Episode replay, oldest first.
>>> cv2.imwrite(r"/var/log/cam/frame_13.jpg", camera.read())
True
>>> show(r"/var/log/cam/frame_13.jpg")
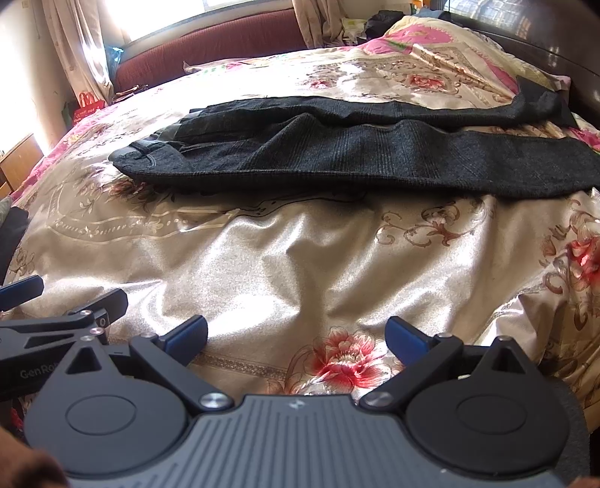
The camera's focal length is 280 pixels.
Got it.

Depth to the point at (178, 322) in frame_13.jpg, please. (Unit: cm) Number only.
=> 17.7
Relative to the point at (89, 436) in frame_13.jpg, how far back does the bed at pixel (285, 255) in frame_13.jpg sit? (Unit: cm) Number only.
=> 17.3
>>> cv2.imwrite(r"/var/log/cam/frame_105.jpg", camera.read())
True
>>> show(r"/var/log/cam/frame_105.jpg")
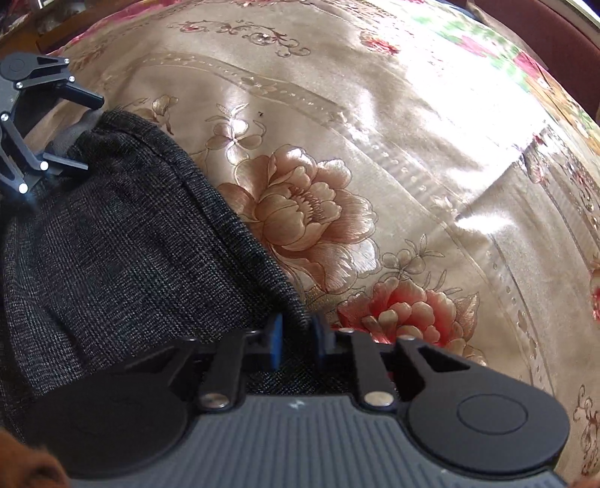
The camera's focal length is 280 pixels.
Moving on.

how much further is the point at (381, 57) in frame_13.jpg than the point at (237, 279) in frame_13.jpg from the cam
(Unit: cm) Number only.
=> 48.0
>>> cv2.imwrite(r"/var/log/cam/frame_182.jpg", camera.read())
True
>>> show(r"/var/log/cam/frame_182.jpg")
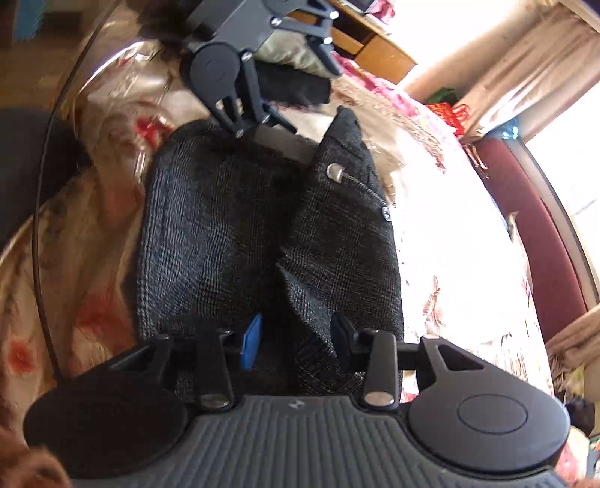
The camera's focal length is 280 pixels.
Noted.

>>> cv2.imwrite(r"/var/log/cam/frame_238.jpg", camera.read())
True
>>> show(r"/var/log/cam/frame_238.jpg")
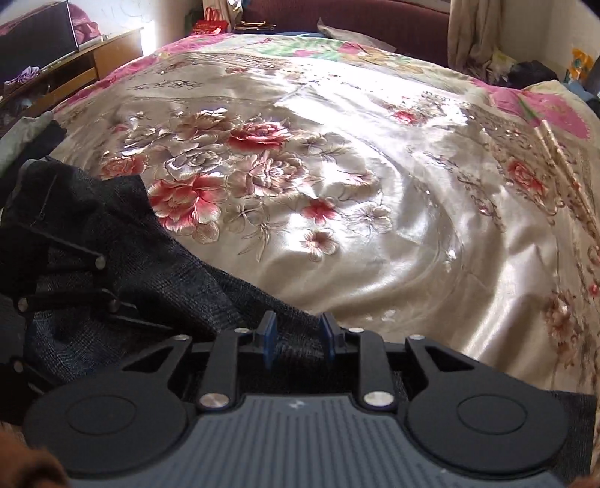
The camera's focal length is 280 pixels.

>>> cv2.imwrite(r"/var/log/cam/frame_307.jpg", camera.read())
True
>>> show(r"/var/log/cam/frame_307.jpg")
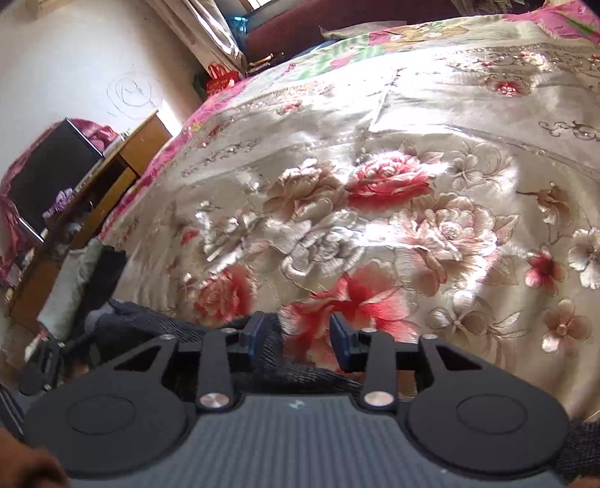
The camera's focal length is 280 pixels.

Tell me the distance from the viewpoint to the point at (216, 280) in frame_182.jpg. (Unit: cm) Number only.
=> 18.3
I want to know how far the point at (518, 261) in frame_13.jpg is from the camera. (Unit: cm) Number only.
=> 18.8
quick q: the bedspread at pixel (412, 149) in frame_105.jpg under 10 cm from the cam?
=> No.
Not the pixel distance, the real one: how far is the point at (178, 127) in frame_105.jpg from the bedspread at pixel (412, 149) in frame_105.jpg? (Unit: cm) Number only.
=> 20.1
